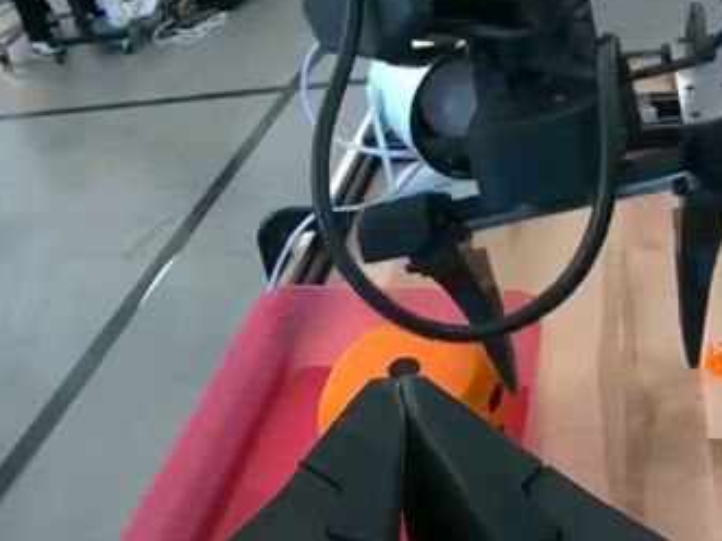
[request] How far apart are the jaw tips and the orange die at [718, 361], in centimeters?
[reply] 37.9 cm
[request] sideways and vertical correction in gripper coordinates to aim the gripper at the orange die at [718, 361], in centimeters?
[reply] 21.7 cm right, then 13.3 cm down
